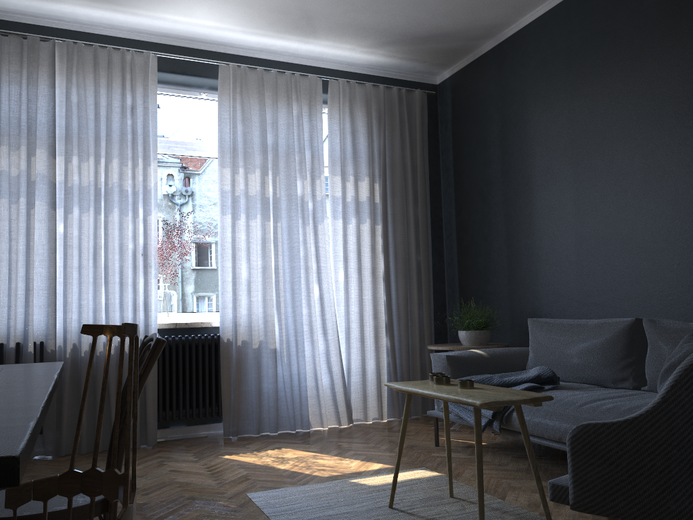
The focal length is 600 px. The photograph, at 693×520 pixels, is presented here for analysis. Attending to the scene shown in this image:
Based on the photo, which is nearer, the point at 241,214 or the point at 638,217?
the point at 638,217

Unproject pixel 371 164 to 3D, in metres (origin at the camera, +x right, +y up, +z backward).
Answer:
(0.20, 0.86, -4.95)

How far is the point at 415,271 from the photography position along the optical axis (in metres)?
5.00

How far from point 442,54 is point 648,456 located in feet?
14.0

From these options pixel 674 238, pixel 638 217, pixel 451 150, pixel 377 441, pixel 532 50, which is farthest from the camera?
pixel 451 150

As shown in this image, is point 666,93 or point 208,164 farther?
point 208,164

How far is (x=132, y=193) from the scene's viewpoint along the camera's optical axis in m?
4.18

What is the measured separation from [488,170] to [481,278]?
2.88 ft

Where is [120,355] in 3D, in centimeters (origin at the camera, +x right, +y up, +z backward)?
(-44, -17, -116)

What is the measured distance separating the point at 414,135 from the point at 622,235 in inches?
83.6

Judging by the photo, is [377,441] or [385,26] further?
[385,26]

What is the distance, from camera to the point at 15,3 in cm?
401

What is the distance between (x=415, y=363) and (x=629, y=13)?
2918 millimetres

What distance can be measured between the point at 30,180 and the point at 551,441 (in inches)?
139

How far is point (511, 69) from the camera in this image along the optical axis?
4579mm

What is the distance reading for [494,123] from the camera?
15.6ft

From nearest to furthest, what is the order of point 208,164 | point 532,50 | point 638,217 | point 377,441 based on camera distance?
point 638,217 → point 377,441 → point 532,50 → point 208,164

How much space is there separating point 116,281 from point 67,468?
48.7 inches

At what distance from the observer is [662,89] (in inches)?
133

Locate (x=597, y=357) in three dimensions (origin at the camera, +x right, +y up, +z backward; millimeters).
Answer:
(1386, -486, -3308)

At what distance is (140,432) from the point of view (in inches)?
162

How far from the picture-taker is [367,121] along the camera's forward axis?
5.00 meters

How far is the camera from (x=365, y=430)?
445cm
